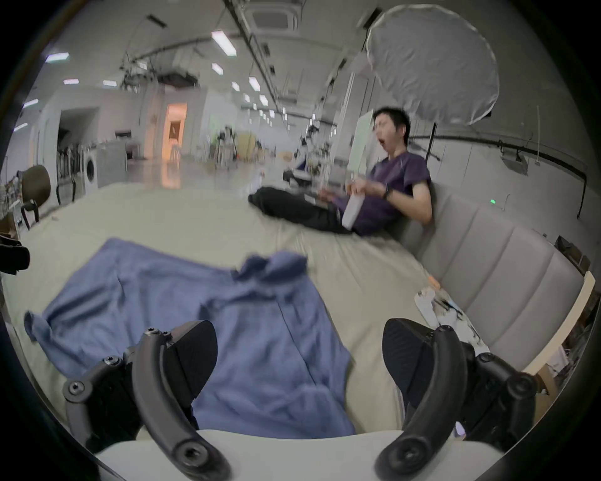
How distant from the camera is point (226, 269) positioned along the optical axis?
41.2cm

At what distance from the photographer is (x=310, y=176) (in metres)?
4.081

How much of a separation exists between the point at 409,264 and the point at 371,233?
0.259 metres

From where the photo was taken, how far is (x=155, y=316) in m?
0.237

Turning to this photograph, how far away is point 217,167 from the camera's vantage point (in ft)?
16.064

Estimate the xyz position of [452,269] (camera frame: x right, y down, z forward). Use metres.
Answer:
(0.554, 0.105, 0.488)

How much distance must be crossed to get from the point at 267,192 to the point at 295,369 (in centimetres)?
66.2

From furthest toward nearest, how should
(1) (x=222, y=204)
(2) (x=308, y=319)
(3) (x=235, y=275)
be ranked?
1. (1) (x=222, y=204)
2. (3) (x=235, y=275)
3. (2) (x=308, y=319)

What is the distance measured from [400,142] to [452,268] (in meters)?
0.637

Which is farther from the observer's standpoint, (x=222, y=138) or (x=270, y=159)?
(x=270, y=159)

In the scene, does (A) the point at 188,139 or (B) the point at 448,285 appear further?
(A) the point at 188,139

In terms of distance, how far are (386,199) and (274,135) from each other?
22.851 feet

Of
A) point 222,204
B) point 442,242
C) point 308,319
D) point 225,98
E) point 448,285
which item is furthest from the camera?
point 225,98

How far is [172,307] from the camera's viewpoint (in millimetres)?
270

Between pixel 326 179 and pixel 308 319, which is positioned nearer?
pixel 308 319

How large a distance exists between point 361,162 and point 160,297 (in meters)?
3.982

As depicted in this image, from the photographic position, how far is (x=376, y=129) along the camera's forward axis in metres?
0.758

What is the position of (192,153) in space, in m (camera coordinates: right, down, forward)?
(-4.186, -3.351, 5.477)

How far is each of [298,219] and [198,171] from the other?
4.677 m

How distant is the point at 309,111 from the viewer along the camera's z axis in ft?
19.454

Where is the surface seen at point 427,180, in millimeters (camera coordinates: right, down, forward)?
(547, -260, 612)

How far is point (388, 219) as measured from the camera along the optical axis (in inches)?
30.55

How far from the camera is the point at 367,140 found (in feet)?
10.943
